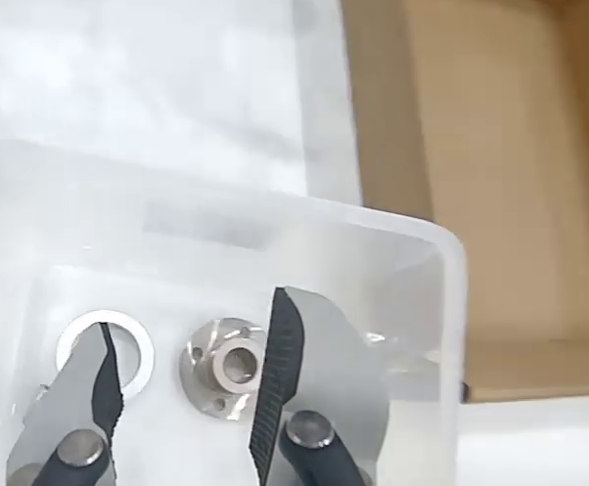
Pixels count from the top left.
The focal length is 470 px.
(1) For this image, determine the depth of the flanged metal hub at [225, 369].
Solution: Around 10 inches.
(2) Order the point at [421, 36] and the point at [530, 365] by distance to the camera: which is closest?
Solution: The point at [530, 365].
(3) What is the depth value of the point at [4, 299]?
Solution: About 8 inches from the camera.
(4) How much distance separates the camera from the point at [195, 243]?
Solution: Roughly 9 inches.
(5) How far do you reckon the flanged metal hub at [225, 369] is from the point at [195, 243]?
Solution: Straight line: 3 inches.
(6) What's the distance from my viewpoint to the point at [457, 62]?
Solution: Around 16 inches.
(7) Report the depth value at the point at [123, 317].
Solution: The point at [123, 317] sits about 10 inches away.
